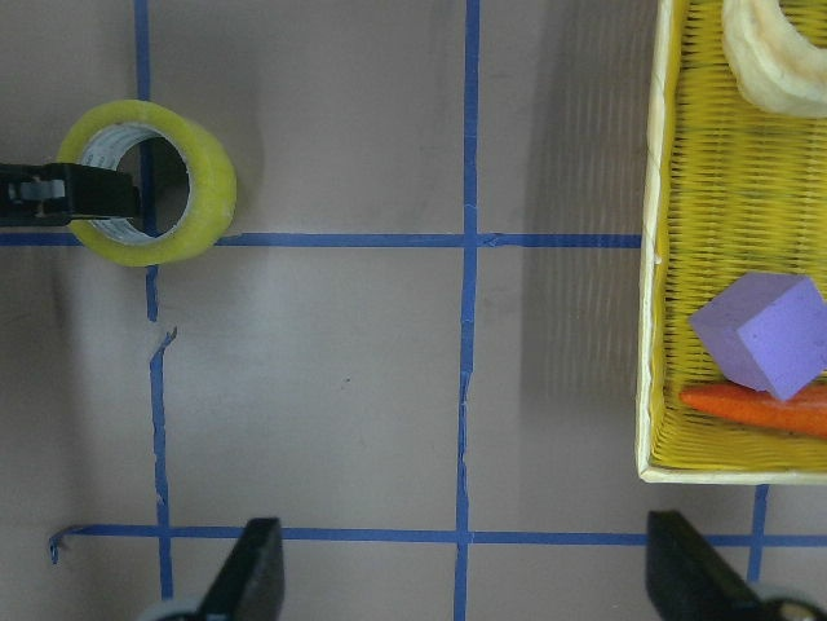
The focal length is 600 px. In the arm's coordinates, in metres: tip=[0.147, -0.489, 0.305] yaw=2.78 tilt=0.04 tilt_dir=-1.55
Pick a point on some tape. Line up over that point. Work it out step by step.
Tape: at (116, 126)
Going straight down, the gripper lands at: (440, 359)
Offset right in the image ≈ -0.215 m
Offset up in the image ≈ 0.170 m
Image right, in the arm's axes = (cos(yaw), sin(yaw)) = (cos(2.78), sin(2.78)) = (-0.935, 0.354)
Image up, in the arm's axes = (-sin(yaw), cos(yaw)) = (-0.354, -0.935)
Move = offset right * image right + offset up * image up = -0.215 * (-0.935, 0.354) + 0.170 * (-0.354, -0.935) = (0.141, -0.235) m
New position = tip + move = (0.147, -0.489) + (0.141, -0.235) = (0.288, -0.724) m
Distance to move = sqrt(0.141^2 + (-0.235)^2) = 0.274 m
Already lined up (within 0.02 m)? 0.274 >= 0.02, so no
